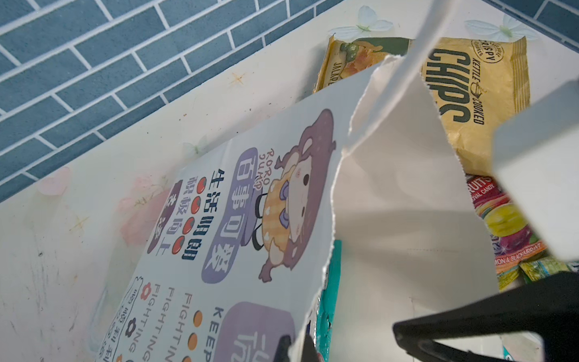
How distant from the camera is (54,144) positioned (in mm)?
445

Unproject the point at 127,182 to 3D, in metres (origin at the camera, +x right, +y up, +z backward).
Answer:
(-0.250, -0.003, -0.422)

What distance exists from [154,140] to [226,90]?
0.476 feet

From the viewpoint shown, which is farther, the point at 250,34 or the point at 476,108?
the point at 250,34

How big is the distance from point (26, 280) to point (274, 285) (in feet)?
1.462

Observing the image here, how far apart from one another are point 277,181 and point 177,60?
407mm

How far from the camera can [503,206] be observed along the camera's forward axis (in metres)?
0.301

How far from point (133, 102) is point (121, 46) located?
92 millimetres

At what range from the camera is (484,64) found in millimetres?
362

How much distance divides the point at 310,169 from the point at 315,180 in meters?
0.010

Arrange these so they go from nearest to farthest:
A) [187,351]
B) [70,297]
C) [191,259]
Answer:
[187,351] → [191,259] → [70,297]

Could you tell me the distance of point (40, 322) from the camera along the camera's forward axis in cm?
34.4

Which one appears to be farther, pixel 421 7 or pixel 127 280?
pixel 421 7

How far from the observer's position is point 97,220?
39.8 centimetres

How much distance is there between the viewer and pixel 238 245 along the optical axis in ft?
0.505

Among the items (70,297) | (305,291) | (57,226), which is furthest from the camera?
(57,226)

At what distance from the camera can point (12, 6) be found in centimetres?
31.8

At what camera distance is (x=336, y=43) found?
16.95 inches

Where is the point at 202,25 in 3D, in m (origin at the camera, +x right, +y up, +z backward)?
(-0.143, 0.235, -0.451)

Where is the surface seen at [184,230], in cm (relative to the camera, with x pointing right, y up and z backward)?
(-8.6, -3.9, -22.1)

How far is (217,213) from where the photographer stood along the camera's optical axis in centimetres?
19.5

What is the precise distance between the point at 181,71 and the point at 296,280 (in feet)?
1.561
